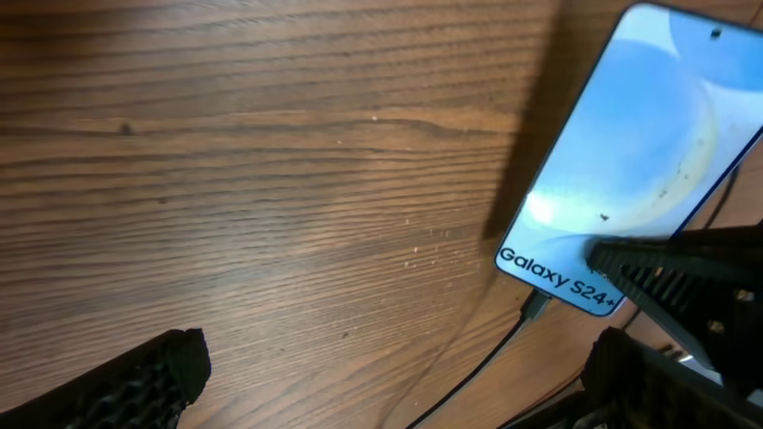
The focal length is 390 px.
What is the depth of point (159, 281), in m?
0.168
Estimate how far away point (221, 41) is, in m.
0.136
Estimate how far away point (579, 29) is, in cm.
20.8
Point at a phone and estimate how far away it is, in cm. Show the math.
Location: (661, 131)
Endpoints: (568, 118), (710, 193)
Size in pixels = sqrt((710 - 568)^2 + (193 - 118)^2) = 161 px
Actual size: about 7.6 cm
Depth = focal length * actual size / size in pixels = 390 * 7.6 / 161 = 18.4 cm
